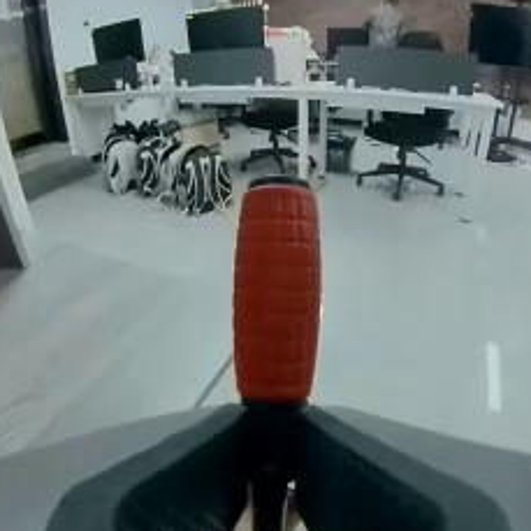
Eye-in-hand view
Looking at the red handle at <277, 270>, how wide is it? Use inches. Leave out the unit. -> 1
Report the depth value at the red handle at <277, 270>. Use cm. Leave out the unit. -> 10
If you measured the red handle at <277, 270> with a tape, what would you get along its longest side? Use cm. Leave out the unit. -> 6
